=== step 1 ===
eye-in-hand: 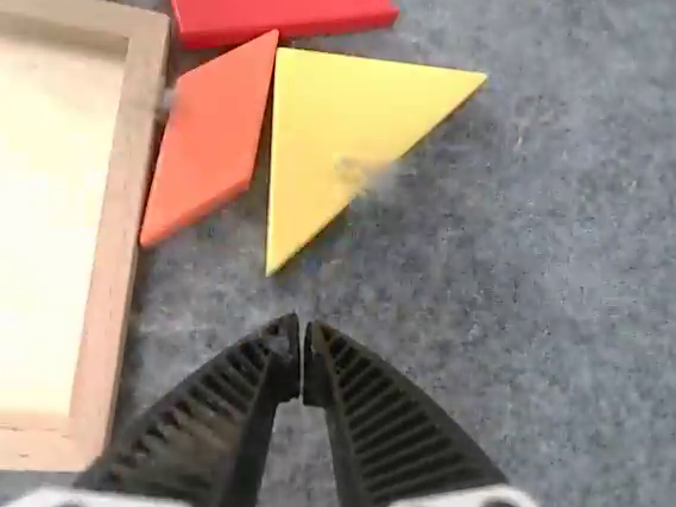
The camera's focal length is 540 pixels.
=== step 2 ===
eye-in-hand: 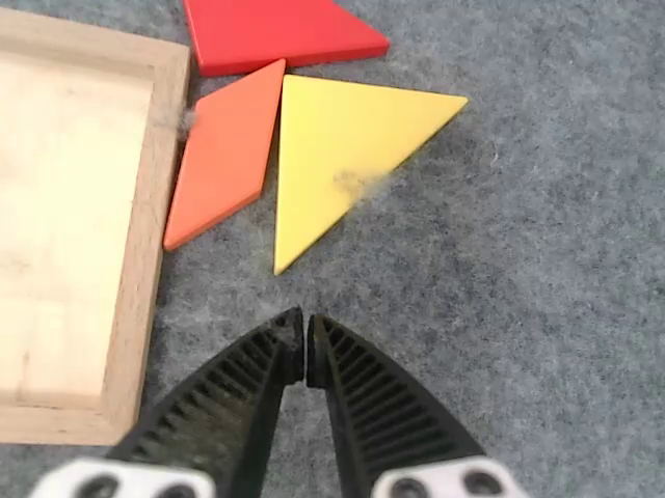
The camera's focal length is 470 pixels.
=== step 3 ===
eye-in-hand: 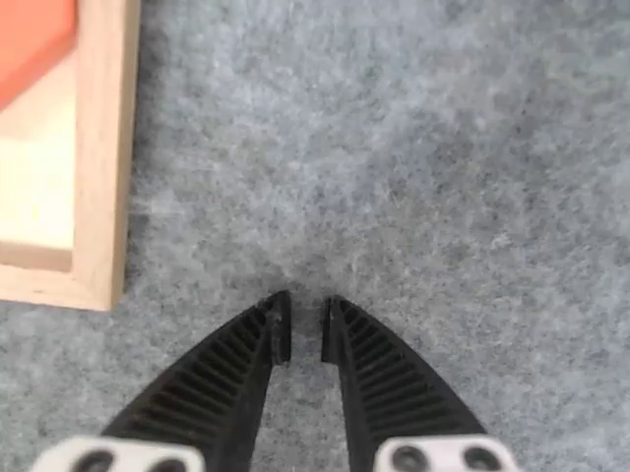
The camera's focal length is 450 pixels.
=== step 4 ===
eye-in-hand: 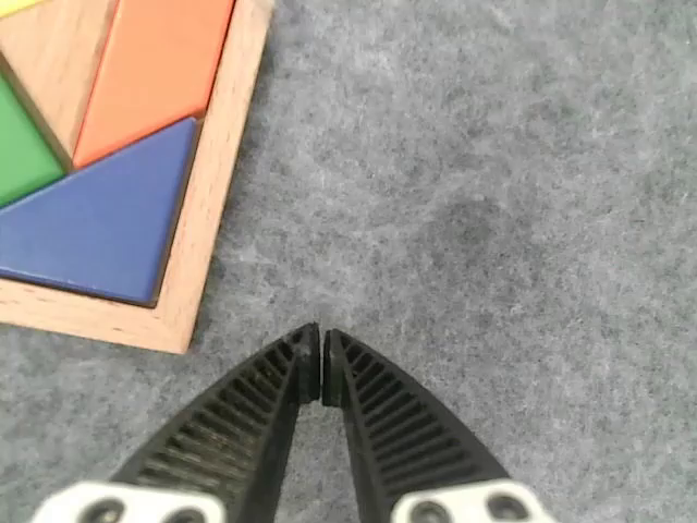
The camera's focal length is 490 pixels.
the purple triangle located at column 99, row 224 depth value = 0.118 m
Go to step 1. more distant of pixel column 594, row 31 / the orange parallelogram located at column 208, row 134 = Pixel column 594, row 31
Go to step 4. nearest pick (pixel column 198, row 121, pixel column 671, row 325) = Pixel column 198, row 121
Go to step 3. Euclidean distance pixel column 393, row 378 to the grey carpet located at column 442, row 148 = 0.055 m
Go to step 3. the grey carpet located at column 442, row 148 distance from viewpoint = 0.109 m
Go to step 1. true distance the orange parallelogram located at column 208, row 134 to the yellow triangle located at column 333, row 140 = 0.034 m
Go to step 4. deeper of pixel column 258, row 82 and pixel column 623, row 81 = Pixel column 623, row 81
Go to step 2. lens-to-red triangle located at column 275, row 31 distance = 0.162 m
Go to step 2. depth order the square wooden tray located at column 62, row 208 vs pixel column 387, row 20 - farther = Pixel column 387, row 20
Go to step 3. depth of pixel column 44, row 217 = 0.107 m
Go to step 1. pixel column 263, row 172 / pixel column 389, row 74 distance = 0.047 m
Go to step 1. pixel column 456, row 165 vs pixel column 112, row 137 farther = Pixel column 456, row 165
